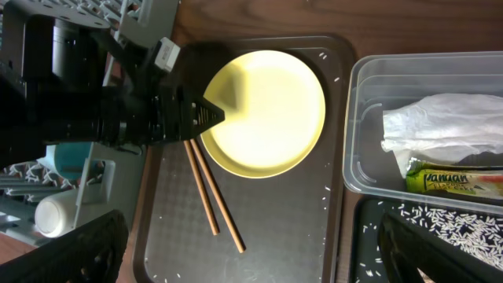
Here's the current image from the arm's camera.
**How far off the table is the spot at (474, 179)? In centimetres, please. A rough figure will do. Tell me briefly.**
It's 3 cm up.

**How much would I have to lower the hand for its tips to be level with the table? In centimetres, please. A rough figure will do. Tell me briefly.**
The tips are 26 cm up.

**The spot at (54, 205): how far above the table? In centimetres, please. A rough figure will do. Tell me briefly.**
Its height is 10 cm.

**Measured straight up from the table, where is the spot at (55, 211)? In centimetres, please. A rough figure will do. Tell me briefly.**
Its height is 10 cm.

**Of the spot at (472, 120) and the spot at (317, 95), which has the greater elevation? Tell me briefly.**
The spot at (472, 120) is higher.

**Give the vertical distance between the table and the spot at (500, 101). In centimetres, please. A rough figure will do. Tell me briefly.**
It's 3 cm up.

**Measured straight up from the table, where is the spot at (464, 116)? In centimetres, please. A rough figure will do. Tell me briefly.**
It's 3 cm up.

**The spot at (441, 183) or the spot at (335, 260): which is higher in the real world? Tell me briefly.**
It's the spot at (441, 183).

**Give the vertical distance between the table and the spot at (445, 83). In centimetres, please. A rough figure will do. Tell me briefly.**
It's 2 cm up.

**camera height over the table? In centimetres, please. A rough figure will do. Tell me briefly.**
It's 35 cm up.

